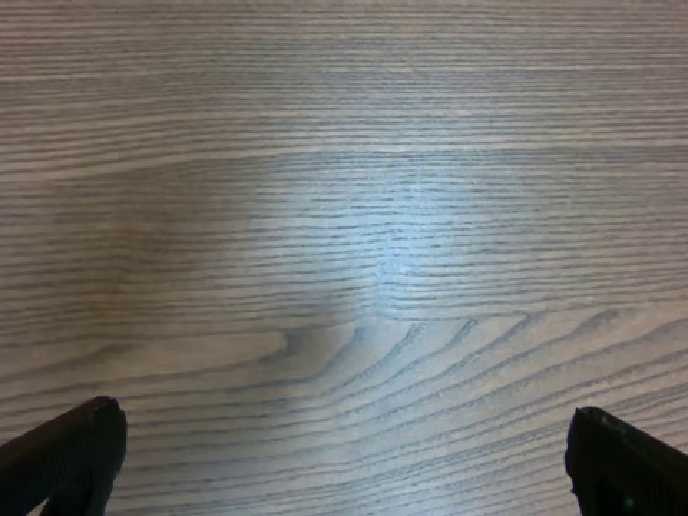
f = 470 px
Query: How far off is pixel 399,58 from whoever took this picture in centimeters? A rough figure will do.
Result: It's 24cm away.
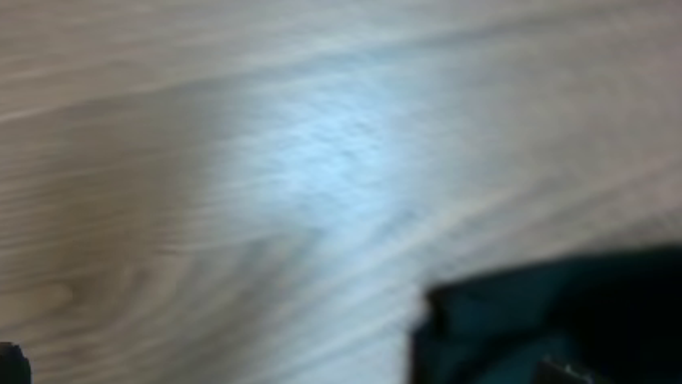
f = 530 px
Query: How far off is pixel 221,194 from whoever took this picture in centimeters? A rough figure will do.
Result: It's 27cm away.
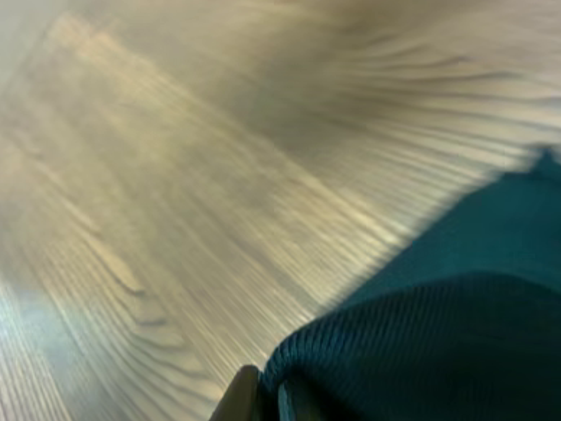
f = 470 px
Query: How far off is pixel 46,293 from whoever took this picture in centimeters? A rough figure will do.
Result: It's 45cm away.
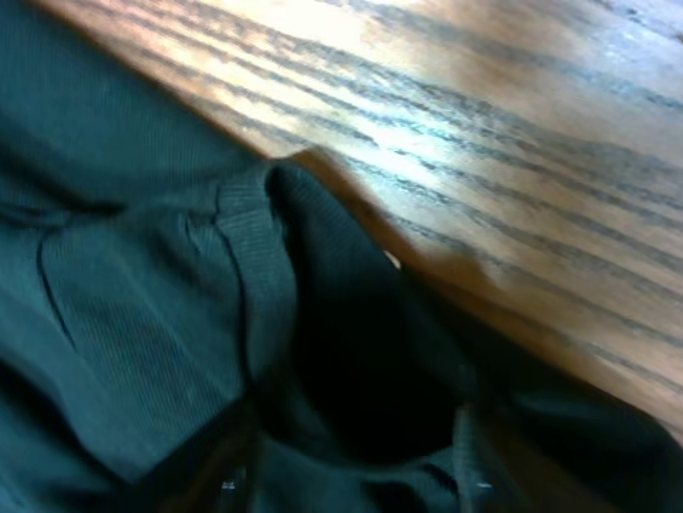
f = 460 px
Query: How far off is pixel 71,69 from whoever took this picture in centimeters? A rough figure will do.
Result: It's 12cm away.
